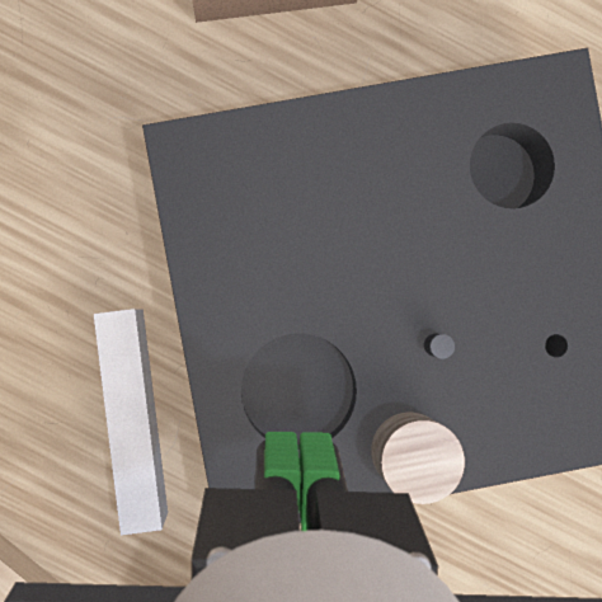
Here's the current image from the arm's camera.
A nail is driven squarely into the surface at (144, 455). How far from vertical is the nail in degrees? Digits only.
0
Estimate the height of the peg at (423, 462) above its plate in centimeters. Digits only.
1.8
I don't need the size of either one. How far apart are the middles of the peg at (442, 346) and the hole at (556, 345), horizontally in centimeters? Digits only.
4.8
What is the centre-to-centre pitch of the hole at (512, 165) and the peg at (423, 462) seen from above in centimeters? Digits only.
11.8
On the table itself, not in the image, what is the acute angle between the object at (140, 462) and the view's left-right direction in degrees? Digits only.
83
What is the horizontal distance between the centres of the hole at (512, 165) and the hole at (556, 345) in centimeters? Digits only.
7.2
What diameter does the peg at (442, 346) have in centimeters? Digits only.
0.9
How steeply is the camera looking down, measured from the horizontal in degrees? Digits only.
84
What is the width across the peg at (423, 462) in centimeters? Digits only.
3.0
